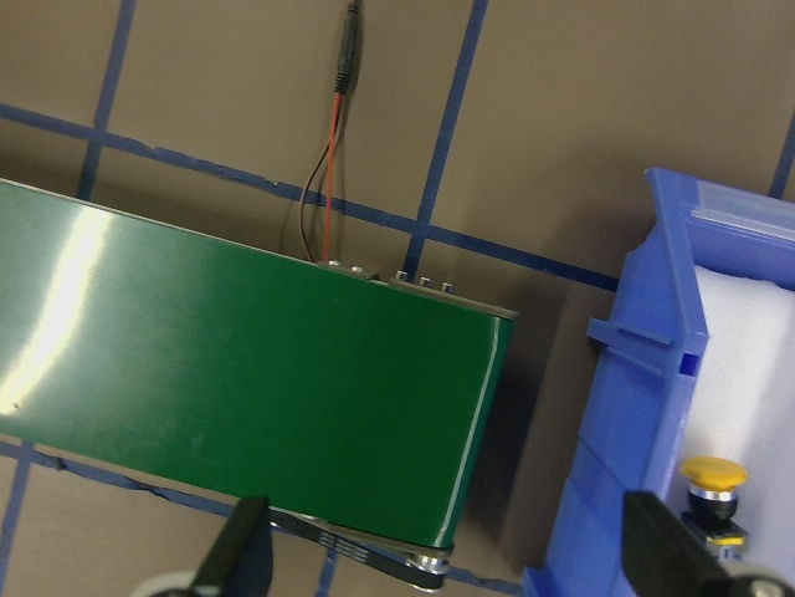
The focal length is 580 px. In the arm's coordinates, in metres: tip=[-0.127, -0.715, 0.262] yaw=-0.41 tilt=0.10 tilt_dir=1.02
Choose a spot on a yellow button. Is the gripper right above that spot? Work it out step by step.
Yellow button: at (712, 493)
Going straight down, the gripper lands at: (418, 393)
Offset right in the picture ≈ 0.185 m
Offset up in the picture ≈ -0.069 m
Picture right, in the arm's axes = (cos(yaw), sin(yaw)) = (cos(-0.41), sin(-0.41)) = (0.917, -0.399)
Picture up, in the arm's axes = (-sin(yaw), cos(yaw)) = (0.399, 0.917)
Move = offset right · picture right + offset up · picture up = 0.185 · (0.917, -0.399) + (-0.069) · (0.399, 0.917) = (0.142, -0.137) m
Target = tip + move = (-0.127, -0.715) + (0.142, -0.137) = (0.015, -0.852) m
Length of the move = √(0.142² + (-0.137)²) = 0.197 m
Lined up (within 0.02 m)? 0.197 ≥ 0.02, so no
